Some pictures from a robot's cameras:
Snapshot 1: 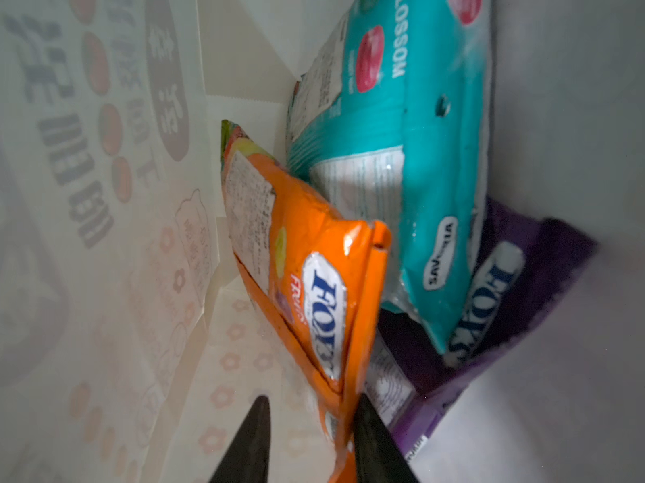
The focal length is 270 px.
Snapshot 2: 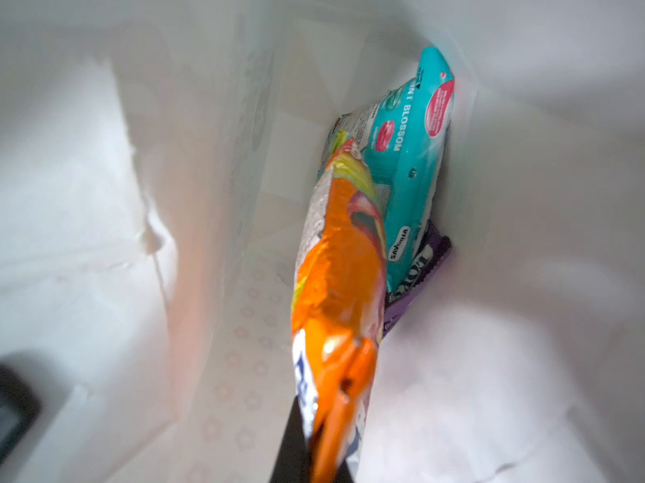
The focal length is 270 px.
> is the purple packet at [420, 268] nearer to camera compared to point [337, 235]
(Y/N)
N
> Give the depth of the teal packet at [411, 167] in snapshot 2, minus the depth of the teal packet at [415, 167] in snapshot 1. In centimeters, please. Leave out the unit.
9.1
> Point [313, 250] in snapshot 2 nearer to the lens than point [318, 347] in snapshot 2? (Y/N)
N
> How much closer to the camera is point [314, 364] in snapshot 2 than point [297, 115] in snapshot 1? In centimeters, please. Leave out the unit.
6.3
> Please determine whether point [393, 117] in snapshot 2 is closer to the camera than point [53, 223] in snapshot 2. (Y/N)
N
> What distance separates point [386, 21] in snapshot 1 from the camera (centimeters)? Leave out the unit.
8.1
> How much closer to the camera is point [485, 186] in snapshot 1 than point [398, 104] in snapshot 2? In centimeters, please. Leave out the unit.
9.5
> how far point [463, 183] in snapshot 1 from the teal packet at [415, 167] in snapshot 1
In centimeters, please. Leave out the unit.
1.5
